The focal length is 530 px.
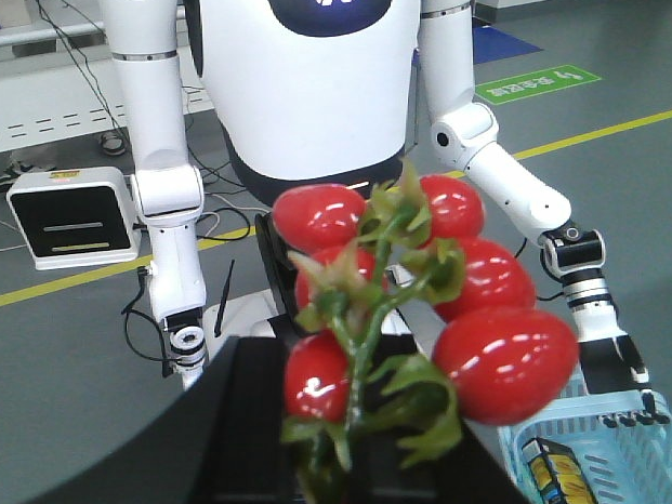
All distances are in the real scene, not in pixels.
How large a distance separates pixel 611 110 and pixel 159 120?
2.774 m

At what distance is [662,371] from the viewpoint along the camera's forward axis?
149.8cm

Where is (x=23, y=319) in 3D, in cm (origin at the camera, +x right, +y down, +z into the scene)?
(-102.0, 22.0, 173.2)

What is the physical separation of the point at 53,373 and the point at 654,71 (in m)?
3.502

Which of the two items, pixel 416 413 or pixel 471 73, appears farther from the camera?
pixel 471 73

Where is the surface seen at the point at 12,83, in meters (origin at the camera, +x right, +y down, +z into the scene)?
(-1.134, -0.590, 1.825)

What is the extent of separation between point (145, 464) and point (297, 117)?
2.077 feet

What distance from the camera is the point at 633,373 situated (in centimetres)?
67.3

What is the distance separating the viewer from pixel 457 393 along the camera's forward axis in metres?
0.095

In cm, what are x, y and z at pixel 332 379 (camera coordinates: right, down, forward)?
(-0.1, 2.3, 9.7)

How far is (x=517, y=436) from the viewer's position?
816 mm

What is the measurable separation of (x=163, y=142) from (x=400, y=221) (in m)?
0.668

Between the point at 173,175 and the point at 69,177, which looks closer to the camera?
the point at 173,175

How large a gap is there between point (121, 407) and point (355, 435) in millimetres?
1535

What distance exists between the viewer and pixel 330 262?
0.105m

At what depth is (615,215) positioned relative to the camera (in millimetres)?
2086

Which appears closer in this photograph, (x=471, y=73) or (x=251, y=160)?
(x=251, y=160)

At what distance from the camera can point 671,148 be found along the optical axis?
248.7cm

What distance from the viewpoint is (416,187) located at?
0.372ft

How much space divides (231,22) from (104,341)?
1312mm

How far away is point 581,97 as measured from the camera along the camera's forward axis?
297.6 cm

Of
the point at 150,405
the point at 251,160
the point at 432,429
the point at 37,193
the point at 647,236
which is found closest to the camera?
the point at 432,429

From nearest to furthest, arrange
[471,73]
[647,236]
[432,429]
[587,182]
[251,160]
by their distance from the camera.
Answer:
[432,429] < [251,160] < [471,73] < [647,236] < [587,182]
